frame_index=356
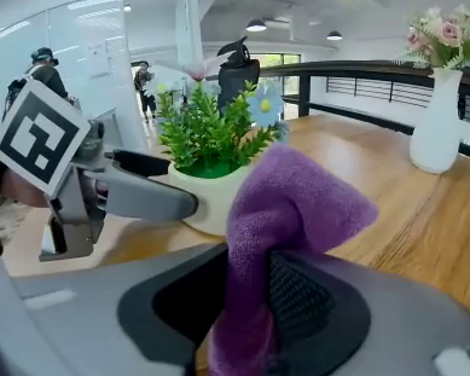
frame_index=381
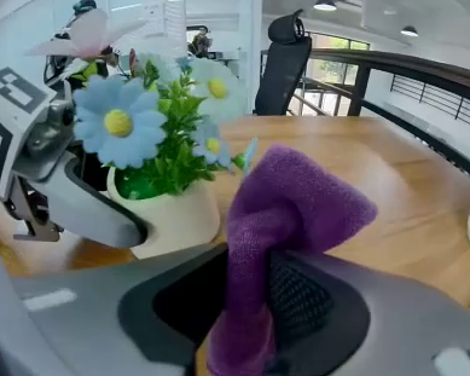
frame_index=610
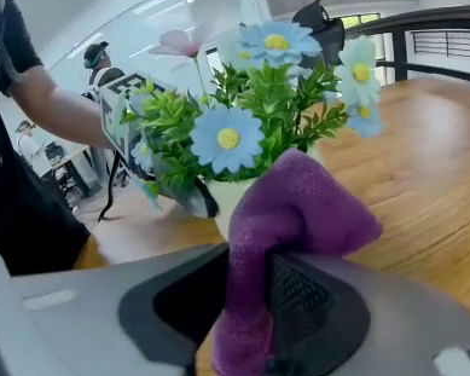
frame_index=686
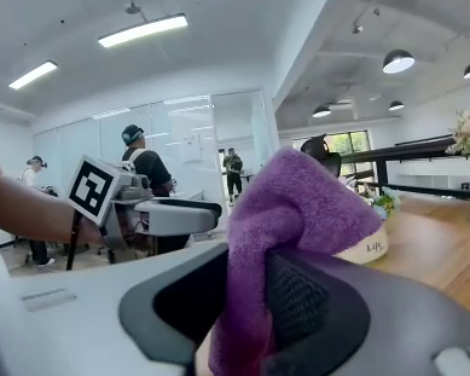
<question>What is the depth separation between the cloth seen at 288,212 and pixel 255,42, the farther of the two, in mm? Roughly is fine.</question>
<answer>2643 millimetres</answer>
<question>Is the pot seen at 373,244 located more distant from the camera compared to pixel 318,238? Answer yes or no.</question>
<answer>Yes</answer>
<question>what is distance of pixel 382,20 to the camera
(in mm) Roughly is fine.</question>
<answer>1926 millimetres</answer>
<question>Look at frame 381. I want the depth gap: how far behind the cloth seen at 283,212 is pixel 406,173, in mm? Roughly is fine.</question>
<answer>157 millimetres</answer>
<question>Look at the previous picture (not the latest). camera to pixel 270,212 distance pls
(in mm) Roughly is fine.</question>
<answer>106 millimetres</answer>
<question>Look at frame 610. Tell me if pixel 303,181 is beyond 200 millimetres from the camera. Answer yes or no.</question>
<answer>No</answer>
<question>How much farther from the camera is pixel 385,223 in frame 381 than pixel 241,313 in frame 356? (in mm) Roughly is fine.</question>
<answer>90 millimetres</answer>
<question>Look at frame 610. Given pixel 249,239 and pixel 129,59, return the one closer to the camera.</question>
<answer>Pixel 249,239</answer>
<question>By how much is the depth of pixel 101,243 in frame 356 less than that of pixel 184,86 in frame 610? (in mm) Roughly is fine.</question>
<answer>2202 millimetres</answer>
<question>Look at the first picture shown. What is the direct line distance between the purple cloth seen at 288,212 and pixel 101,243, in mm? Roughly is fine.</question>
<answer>265 millimetres</answer>
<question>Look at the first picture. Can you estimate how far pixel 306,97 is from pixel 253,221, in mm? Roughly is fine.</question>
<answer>1046 millimetres</answer>
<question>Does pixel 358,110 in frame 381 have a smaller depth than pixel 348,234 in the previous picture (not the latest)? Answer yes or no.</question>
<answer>No</answer>
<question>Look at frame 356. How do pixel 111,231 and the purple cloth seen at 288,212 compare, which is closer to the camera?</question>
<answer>The purple cloth seen at 288,212</answer>
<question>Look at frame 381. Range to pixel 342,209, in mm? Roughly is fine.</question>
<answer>96 millimetres</answer>
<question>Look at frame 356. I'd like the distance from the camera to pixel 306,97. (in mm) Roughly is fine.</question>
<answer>909 millimetres</answer>
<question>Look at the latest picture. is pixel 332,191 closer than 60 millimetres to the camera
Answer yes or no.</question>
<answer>No</answer>
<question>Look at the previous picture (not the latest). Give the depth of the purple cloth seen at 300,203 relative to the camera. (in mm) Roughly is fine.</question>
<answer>103 millimetres</answer>
